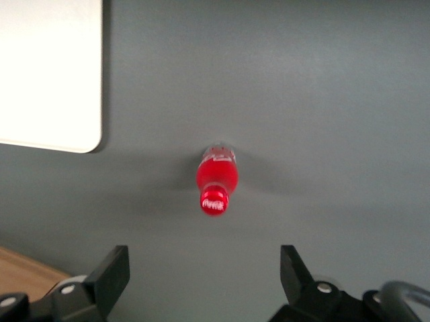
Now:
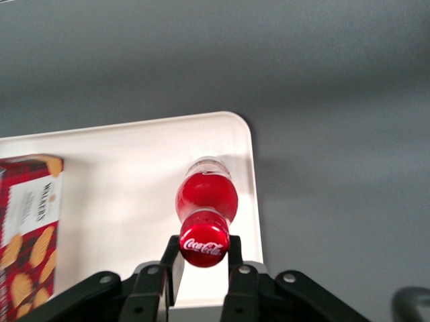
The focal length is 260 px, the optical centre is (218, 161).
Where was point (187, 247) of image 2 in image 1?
moved
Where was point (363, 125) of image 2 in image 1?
[204, 13]
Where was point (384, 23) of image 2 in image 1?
out of view
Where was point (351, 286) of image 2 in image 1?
[170, 156]
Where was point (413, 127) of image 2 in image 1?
[246, 25]
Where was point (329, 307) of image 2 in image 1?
on the gripper
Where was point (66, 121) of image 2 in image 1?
out of view
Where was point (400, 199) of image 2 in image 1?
[223, 88]
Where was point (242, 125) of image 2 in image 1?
out of view
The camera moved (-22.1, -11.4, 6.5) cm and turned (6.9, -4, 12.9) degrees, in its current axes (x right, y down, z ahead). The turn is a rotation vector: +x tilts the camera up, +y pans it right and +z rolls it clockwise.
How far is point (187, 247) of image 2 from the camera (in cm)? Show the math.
In image 1: it moved, so can't triangulate
Depth: about 13.1 cm
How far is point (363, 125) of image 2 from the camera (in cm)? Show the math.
In image 1: (204, 13)
Lens distortion: small
Corrected for the turn = (204, 13) rotated by (-6.9, 4, -12.9) degrees = (195, 57)
Parallax in x = 195 - 363 = -168 px
Pixels from centre = 195 - 218 = -23 px
Depth = (focal length * move right - pixels from centre * move ahead) / parallax = (260 * (-22.1) - (-23) * 6.5) / (-168) = (-5746 - (-149.5)) / (-168) = -5596.5 / (-168) = 33.3 cm
